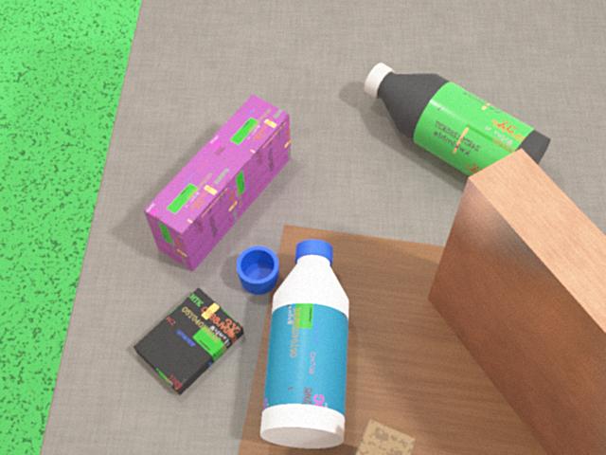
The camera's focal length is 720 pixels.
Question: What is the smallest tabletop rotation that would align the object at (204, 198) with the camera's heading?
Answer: ~35 degrees

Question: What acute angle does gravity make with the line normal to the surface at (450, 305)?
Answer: ~90 degrees

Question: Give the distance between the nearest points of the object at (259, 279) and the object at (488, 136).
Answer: ~0.167 m

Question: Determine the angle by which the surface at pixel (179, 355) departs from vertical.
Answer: ~90 degrees

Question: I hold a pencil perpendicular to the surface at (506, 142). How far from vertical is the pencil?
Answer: ~20 degrees

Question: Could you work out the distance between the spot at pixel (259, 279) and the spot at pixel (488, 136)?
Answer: ~0.225 m

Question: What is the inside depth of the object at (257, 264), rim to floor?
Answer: ~0.022 m

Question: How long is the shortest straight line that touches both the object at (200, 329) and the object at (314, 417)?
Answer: ~0.025 m

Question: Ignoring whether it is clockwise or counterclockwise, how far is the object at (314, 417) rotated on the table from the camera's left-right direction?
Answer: ~86 degrees

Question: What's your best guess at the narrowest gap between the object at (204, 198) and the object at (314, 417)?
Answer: ~0.067 m

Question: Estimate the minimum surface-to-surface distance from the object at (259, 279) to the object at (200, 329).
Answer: ~0.027 m

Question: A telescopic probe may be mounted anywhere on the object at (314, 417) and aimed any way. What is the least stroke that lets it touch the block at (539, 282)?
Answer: ~0.069 m

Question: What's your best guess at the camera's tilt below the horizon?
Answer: ~60 degrees

